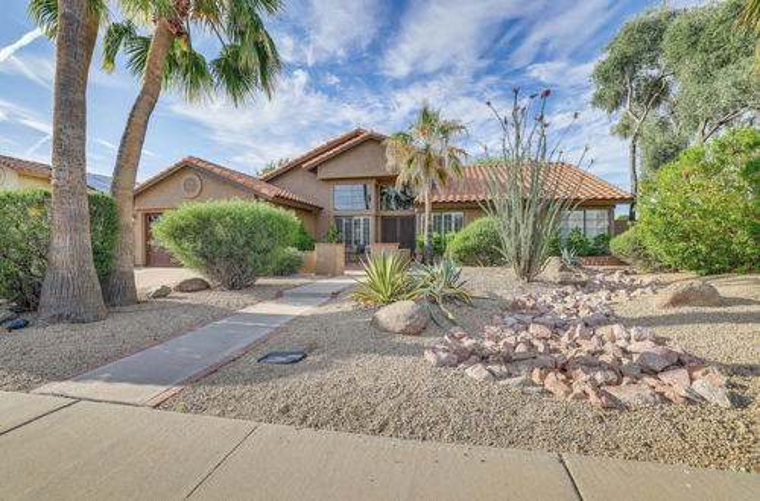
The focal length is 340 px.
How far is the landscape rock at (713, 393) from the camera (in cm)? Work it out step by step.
Endpoints: (691, 385), (734, 402)
Real size: about 37.6 cm
Size in pixels = sqrt((734 - 691)^2 + (402 - 385)^2) = 46 px
Distance = focal length * real size / size in pixels = 340 * 37.6 / 46 = 277.9 cm
